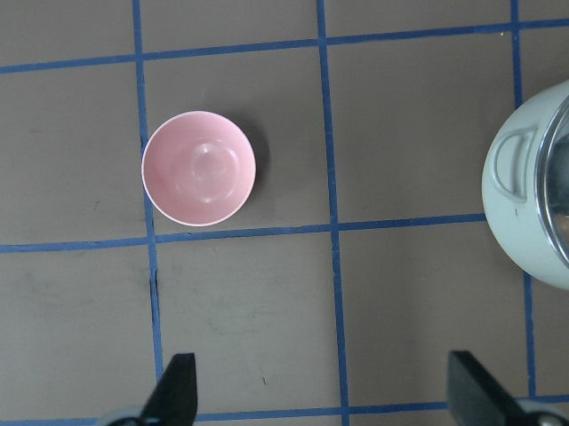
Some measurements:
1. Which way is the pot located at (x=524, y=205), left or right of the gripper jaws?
right
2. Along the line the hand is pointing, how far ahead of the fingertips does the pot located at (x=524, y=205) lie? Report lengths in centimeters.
25.3
